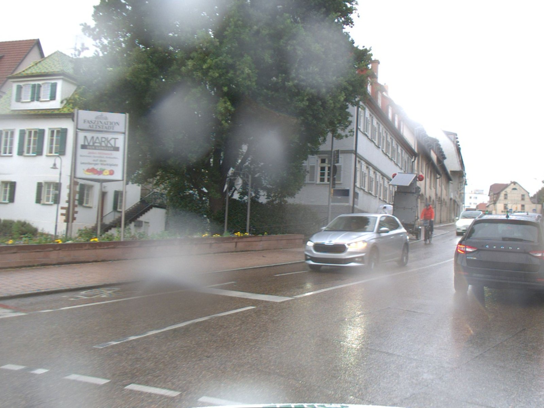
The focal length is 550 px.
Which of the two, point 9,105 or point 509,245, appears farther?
point 9,105

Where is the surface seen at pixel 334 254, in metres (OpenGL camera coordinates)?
(1.54, -1.20, -13.57)

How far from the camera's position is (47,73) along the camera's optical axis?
36.2m

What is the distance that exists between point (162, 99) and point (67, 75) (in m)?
18.4

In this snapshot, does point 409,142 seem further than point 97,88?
Yes

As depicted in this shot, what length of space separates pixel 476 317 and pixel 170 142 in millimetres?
14191

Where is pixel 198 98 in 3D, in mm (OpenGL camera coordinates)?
(-2536, 3489, -18989)

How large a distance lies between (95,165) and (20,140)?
24455 millimetres

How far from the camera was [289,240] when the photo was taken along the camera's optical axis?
65.1ft

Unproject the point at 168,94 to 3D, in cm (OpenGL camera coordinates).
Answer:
(-376, 379, -1992)

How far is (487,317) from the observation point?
8.63 metres

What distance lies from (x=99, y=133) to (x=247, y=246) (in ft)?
19.0

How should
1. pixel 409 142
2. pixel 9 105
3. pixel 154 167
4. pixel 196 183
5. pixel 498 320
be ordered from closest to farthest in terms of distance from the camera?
pixel 498 320, pixel 154 167, pixel 196 183, pixel 9 105, pixel 409 142

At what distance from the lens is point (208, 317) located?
754cm

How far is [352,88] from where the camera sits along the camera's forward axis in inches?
881

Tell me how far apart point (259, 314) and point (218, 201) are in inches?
615

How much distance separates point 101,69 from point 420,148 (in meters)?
37.1

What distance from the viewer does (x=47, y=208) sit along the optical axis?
115 feet

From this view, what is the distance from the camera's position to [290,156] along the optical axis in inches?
924

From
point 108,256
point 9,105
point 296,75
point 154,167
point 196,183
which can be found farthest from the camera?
point 9,105

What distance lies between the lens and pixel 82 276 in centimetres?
1126

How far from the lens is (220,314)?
7.75 metres
